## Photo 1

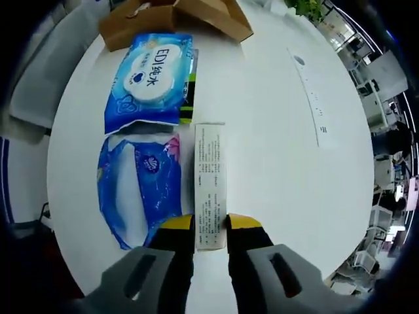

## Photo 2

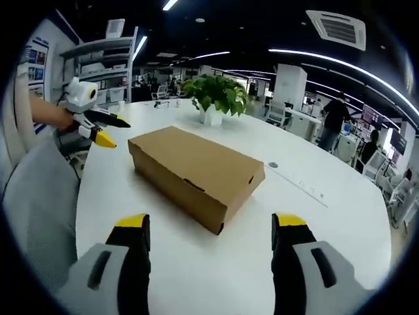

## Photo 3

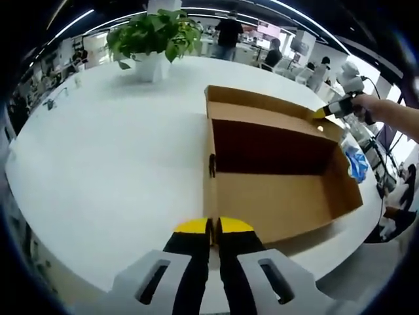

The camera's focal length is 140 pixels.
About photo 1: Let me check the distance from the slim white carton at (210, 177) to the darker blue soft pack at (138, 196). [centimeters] 6.8 centimeters
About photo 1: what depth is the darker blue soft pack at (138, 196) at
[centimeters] 10.6 centimeters
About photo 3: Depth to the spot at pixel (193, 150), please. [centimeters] 26.0 centimeters
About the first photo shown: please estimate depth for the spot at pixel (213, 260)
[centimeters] 15.7 centimeters
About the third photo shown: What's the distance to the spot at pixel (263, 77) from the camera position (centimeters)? 70.1 centimeters
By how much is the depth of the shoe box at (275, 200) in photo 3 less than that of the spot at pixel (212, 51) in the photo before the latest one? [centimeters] 438.6 centimeters
